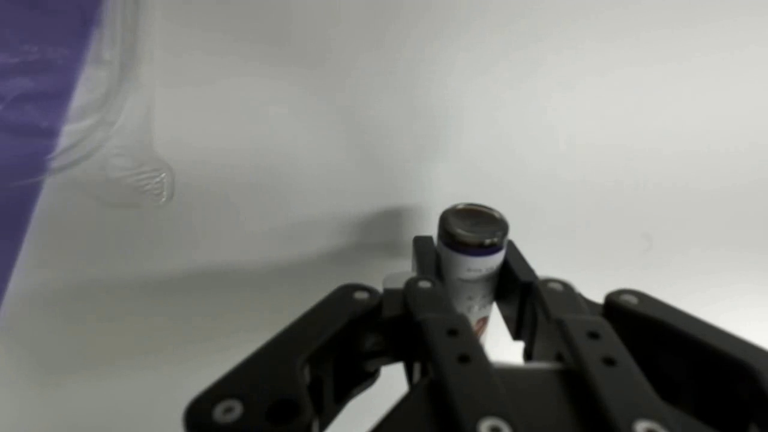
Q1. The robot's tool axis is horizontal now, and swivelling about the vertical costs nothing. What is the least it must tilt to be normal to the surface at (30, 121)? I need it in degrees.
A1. 89°

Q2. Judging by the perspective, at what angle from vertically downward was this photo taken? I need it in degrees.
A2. 31°

